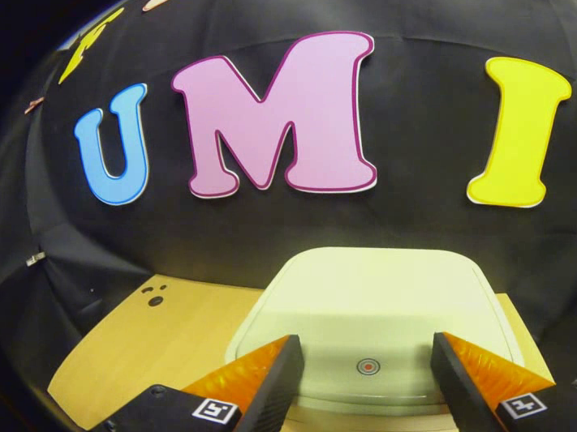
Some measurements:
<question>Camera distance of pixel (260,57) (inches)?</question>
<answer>13.6 in</answer>
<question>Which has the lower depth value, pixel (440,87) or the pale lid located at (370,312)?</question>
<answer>the pale lid located at (370,312)</answer>
